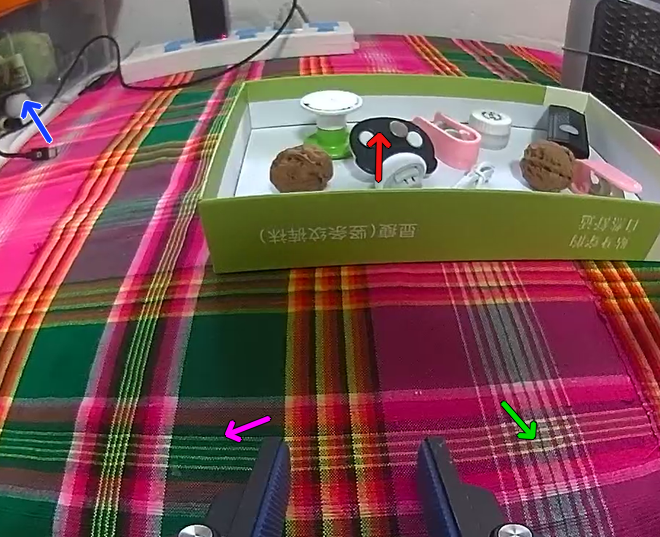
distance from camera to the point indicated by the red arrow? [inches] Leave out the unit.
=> 8.9
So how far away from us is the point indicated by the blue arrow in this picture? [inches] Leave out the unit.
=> 17.3
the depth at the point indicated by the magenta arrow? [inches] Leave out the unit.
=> 5.1
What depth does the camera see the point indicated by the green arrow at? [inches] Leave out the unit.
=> 4.9
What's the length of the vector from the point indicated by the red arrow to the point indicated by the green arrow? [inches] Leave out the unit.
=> 6.5
